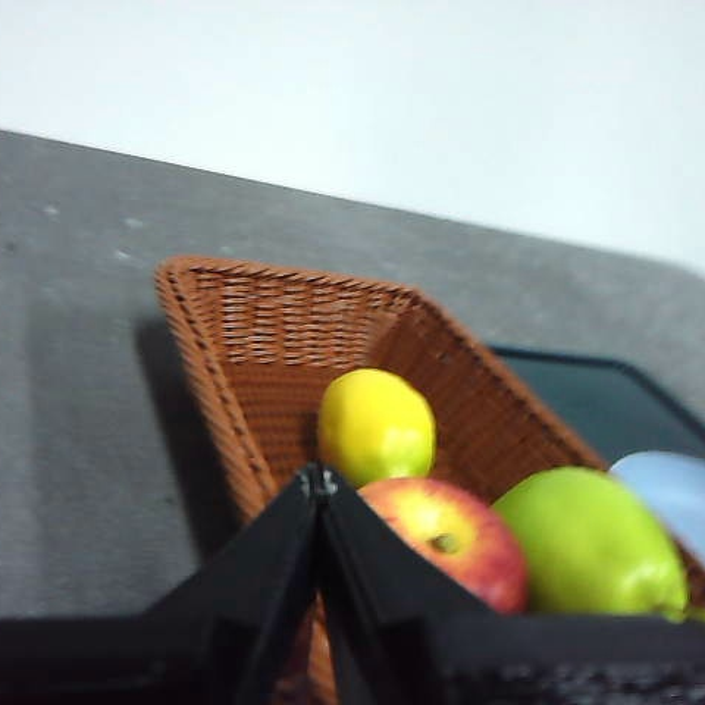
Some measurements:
Of the yellow lemon and the basket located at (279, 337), the one with less distance to the fingertips is the yellow lemon.
